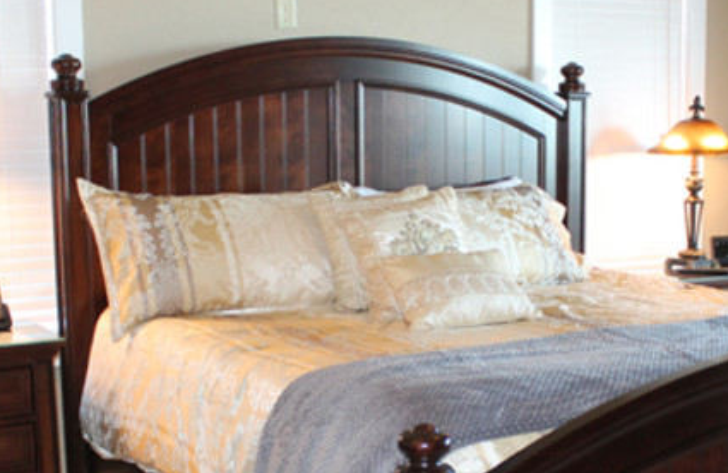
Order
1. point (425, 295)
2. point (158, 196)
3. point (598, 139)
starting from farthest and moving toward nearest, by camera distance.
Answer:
1. point (598, 139)
2. point (158, 196)
3. point (425, 295)

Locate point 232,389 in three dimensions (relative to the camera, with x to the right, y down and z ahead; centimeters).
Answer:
(-30, 34, 272)

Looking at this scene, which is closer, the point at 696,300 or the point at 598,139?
the point at 696,300

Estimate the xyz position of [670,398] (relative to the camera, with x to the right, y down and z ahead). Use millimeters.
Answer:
(560, 295, 2180)

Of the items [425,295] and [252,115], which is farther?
[252,115]

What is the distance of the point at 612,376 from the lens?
2.33 meters

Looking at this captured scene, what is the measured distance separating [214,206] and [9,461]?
0.90 meters

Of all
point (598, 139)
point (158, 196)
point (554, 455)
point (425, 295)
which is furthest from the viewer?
point (598, 139)

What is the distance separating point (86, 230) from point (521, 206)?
4.40ft

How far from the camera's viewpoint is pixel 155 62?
12.6 ft

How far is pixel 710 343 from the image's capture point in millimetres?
2617

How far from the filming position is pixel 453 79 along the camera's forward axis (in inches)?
164

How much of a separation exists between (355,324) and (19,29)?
4.61 feet

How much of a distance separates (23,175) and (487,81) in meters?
1.58

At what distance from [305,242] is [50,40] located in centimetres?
100

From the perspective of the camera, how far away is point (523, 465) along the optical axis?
6.68ft

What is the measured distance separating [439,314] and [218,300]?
0.68 m

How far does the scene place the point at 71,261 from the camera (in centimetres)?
362

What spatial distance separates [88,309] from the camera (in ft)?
11.9

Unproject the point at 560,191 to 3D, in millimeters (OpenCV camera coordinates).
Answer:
(718, -165, 4414)

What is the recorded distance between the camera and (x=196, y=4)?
390cm

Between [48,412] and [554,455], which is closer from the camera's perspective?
[554,455]

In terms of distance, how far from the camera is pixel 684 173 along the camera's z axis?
15.8 ft
